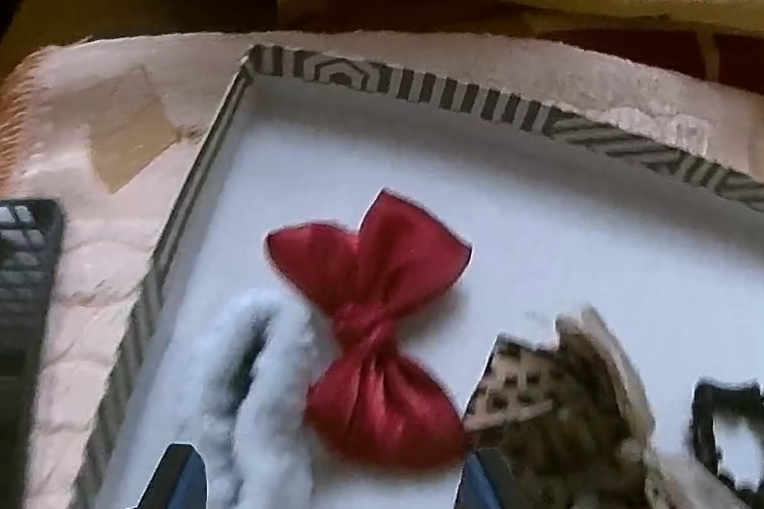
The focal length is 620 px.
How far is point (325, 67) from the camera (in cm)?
26.9
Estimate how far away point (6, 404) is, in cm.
21.1
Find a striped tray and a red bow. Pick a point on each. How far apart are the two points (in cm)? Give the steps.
Striped tray: at (720, 278), depth: about 26.8 cm
Red bow: at (374, 405), depth: about 21.3 cm
Gap across the image: about 18.8 cm
Depth gap = 26.8 - 21.3 = 5.5 cm
Total distance = sqrt(gap across the image^2 + depth gap^2) = sqrt(18.8^2 + 5.5^2) = 19.6 cm
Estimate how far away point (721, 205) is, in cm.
27.5
